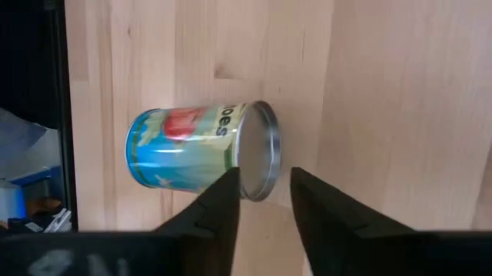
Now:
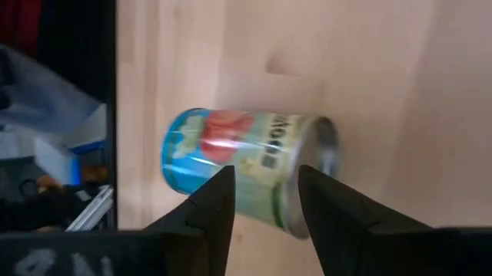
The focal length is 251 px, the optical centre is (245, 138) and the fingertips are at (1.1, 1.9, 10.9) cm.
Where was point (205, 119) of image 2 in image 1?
[166, 112]
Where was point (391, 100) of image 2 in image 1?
[313, 92]
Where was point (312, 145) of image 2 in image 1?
[256, 124]
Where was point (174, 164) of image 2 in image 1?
[139, 161]
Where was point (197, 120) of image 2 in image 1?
[160, 113]
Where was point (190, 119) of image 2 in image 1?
[152, 114]
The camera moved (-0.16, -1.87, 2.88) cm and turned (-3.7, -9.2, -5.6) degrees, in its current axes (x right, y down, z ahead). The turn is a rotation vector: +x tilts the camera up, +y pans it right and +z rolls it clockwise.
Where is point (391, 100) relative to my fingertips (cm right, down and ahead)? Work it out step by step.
Match in image 1: (313, 92)
Lens distortion: small
Without the rotation = (313, 92) rotated by (3.7, 9.2, 5.6) degrees = (365, 81)
Shift in x = 365 - 391 = -26 px
Pixels from centre = 365 - 245 = 120 px
Depth = (focal length * move right - pixels from centre * move ahead) / shift = (251 * (-0.16) - 120 * 2.88) / (-26) = (-40.16 - 345.6) / (-26) = -385.76 / (-26) = 14.8 cm
Right of the camera = (x - centre x) * depth / focal length = (391 - 245) * 14.8 / 251 = 8.6 cm
Down from the camera = (y - centre y) * depth / focal length = (100 - 138) * 14.8 / 251 = -2.2 cm
Offset = (right, down, depth) - fingertips = (8.6, -2.2, 14.8) - (1.1, 1.9, 10.9) = (7.5, -4.1, 3.9) cm
Between the fingers? no
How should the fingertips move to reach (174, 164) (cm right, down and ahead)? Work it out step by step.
Match in image 1: (139, 161)
Lens distortion: small
Without the rotation = (139, 161) rotated by (3.7, 9.2, 5.6) degrees = (183, 136)
Shift in y = 136 - 164 = -28 px
Pixels from centre = 136 - 138 = -2 px
Depth = (focal length * move down - pixels from centre * move ahead) / shift = (251 * (-1.87) - (-2) * 2.88) / (-28) = (-469.37 - (-5.76)) / (-28) = -463.61 / (-28) = 16.6 cm
Right of the camera = (x - centre x) * depth / focal length = (174 - 245) * 16.6 / 251 = -4.7 cm
Down from the camera = (y - centre y) * depth / focal length = (164 - 138) * 16.6 / 251 = 1.7 cm
Offset = (right, down, depth) - fingertips = (-4.7, 1.7, 16.6) - (1.1, 1.9, 10.9) = (-5.8, -0.2, 5.7) cm
Between the fingers? no
